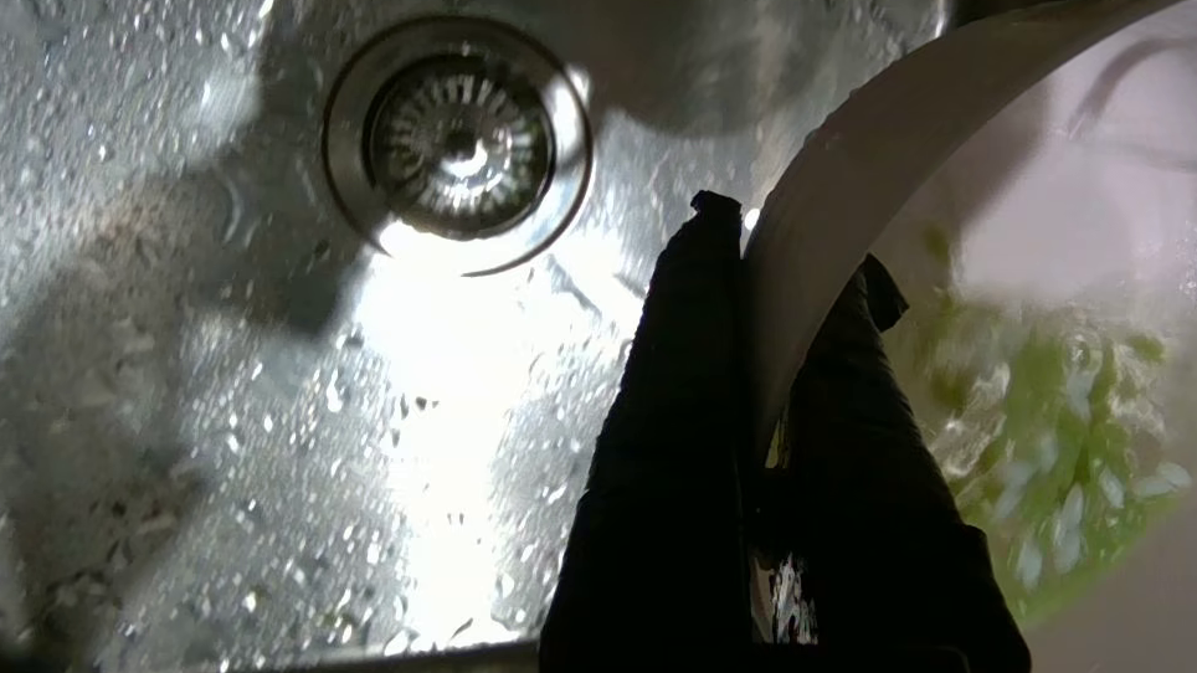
Is the width of the round drain @ x=456, y=126 above 9 centimetres?
a. Yes
b. No
a. Yes
From where this photo was taken, how far away is the round drain @ x=456, y=126?
a. 15 centimetres
b. 24 centimetres
c. 9 centimetres
d. 38 centimetres
d. 38 centimetres
